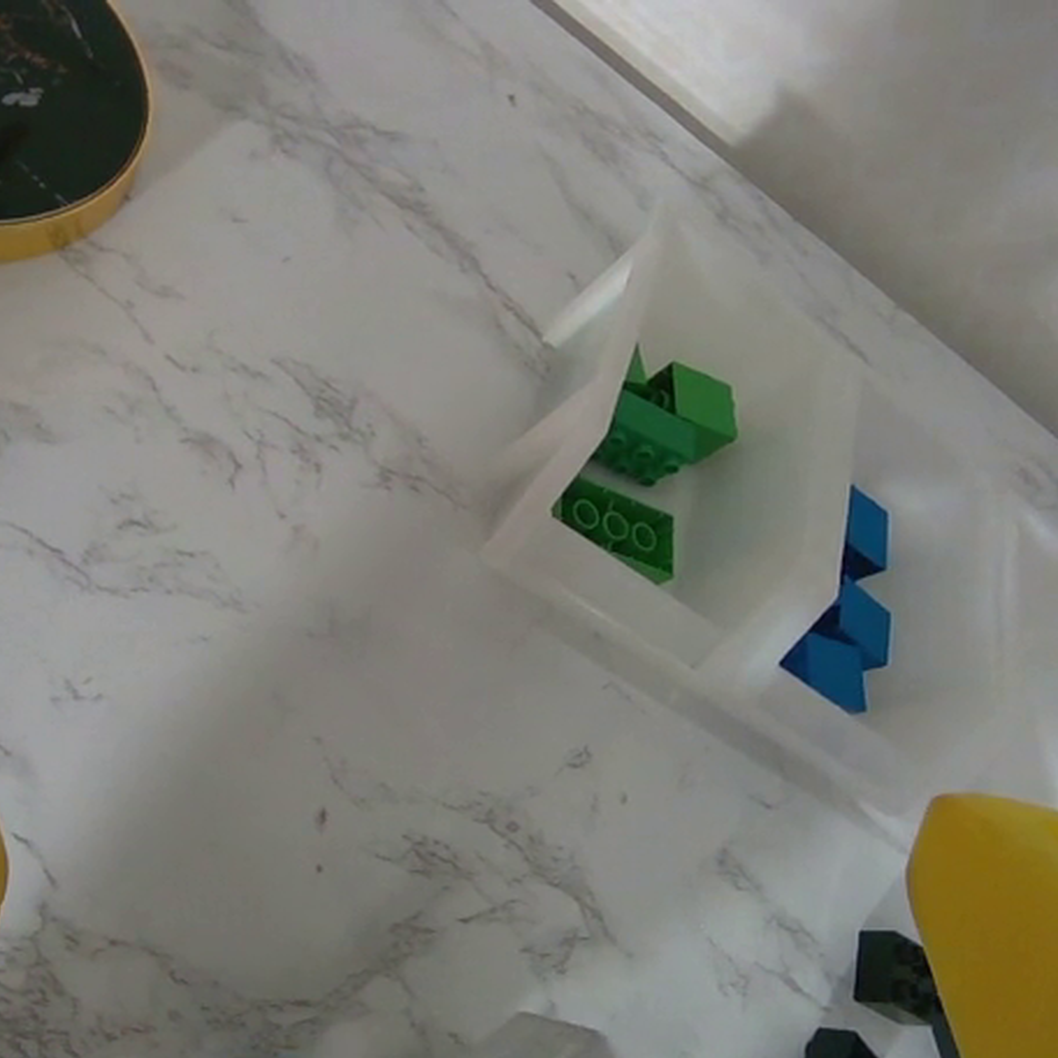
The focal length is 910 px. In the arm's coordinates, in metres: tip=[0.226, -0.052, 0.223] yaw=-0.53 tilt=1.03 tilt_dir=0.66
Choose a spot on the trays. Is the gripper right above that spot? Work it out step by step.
Trays: pixel (602, 349)
Where the gripper would land: (74, 895)
Gap right in the image ~ 0.153 m
Gap up in the image ~ 0.208 m
Image right, in the arm's axes = (cos(yaw), sin(yaw)) = (cos(-0.53), sin(-0.53)) = (0.863, -0.506)
Image up, in the arm's axes = (-sin(yaw), cos(yaw)) = (0.506, 0.863)
Move = gap right * image right + gap up * image up = 0.153 * (0.863, -0.506) + 0.208 * (0.506, 0.863) = (0.237, 0.102) m
Goal = tip + move = (0.226, -0.052) + (0.237, 0.102) = (0.463, 0.050) m
Distance to move = sqrt(0.237**2 + 0.102**2) = 0.258 m
Lined up (within 0.02 m)? 0.258 >= 0.02, so no
